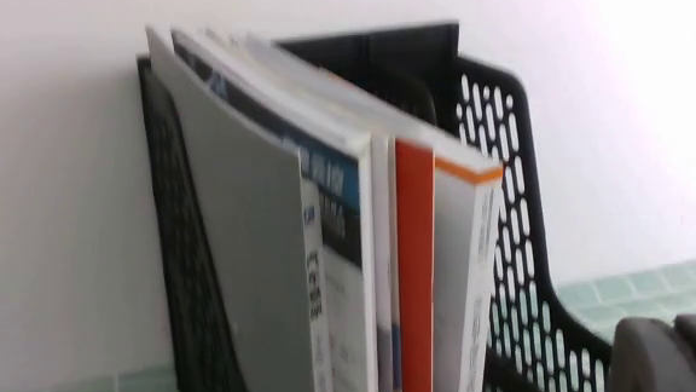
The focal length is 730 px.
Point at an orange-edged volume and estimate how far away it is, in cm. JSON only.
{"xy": [415, 171], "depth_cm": 30.7}
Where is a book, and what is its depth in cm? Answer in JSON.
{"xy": [264, 237], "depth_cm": 35.6}
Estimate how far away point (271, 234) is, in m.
0.347
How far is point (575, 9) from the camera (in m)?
0.678
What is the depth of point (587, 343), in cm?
56.3
